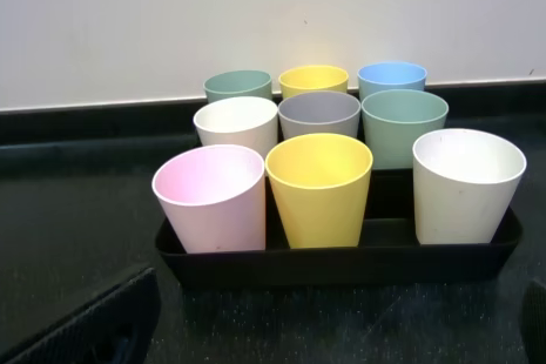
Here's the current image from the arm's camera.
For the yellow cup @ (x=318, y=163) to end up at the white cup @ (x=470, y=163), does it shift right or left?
right

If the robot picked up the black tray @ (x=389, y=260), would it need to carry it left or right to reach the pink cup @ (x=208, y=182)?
left

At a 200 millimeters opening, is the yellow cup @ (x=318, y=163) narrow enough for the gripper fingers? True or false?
true

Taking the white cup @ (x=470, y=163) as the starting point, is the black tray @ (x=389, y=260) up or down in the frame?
down

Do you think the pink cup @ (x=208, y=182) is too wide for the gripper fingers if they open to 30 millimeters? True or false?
true

